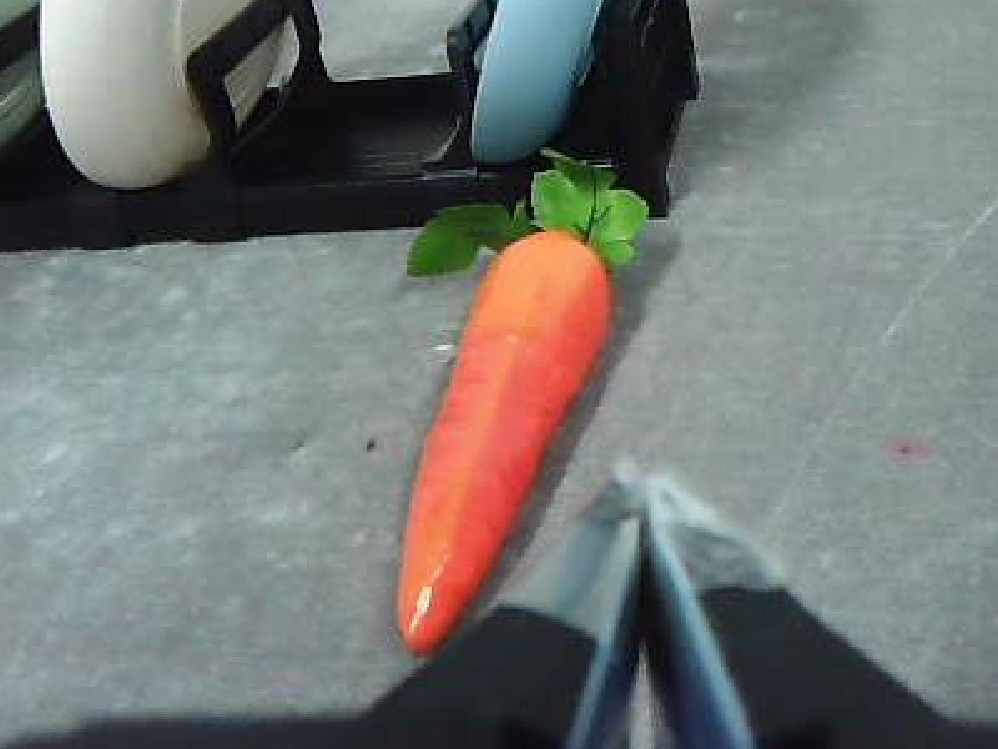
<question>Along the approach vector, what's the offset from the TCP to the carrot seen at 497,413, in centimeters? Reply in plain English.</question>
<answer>Around 15.5 centimeters forward.</answer>
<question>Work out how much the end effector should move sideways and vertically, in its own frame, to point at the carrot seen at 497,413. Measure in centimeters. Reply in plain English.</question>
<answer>Move the gripper 4.0 centimeters to the left and 7.0 centimeters down.</answer>
